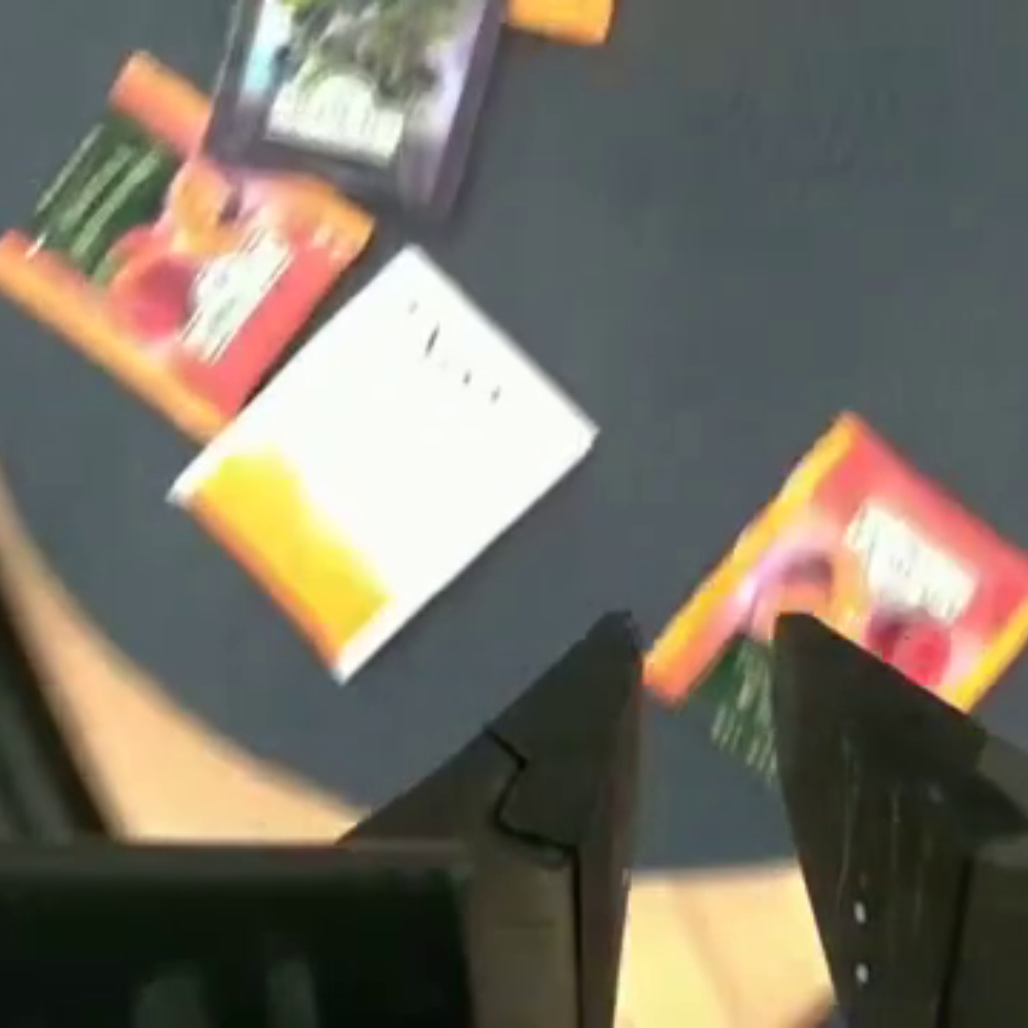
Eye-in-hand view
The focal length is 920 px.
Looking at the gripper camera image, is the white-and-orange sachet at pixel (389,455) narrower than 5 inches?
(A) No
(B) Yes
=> (B)
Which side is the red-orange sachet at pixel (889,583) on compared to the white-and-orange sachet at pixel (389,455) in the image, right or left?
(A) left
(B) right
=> (B)
